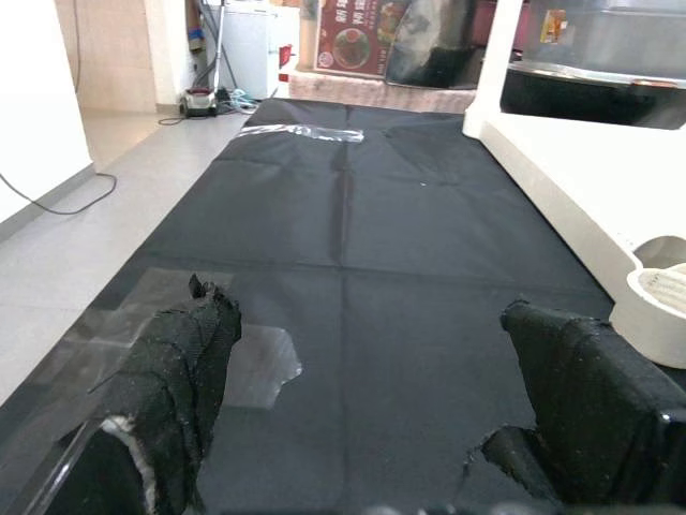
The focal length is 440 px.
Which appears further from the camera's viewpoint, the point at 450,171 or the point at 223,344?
the point at 450,171

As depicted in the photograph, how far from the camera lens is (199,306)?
0.085 m

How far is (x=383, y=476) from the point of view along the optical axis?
17.5cm

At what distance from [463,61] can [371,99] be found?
25.3 cm

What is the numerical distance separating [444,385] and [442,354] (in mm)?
22

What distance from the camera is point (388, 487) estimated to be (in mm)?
171

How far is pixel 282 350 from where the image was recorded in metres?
0.232

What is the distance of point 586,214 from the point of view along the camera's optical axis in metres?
0.355

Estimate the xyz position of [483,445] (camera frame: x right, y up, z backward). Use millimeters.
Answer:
(28, -38, -89)

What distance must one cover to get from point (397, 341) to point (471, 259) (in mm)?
120

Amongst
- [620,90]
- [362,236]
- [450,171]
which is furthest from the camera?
[620,90]

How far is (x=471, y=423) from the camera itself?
7.92 inches

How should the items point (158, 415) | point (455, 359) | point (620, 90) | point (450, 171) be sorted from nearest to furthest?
point (158, 415) → point (455, 359) → point (450, 171) → point (620, 90)

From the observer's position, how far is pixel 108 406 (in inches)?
2.29

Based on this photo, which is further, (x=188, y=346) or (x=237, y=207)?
(x=237, y=207)

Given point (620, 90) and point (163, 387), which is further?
point (620, 90)

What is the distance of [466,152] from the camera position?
58.7cm

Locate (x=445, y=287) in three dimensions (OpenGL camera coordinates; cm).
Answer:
(6.5, -1.9, -29.6)

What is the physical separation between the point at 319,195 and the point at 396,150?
7.28 inches

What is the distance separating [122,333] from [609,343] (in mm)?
227

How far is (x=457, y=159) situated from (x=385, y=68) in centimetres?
59.3

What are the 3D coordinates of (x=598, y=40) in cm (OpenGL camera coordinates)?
(40.2, 35.3, -69.7)

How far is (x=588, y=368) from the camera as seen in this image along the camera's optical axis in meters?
0.074
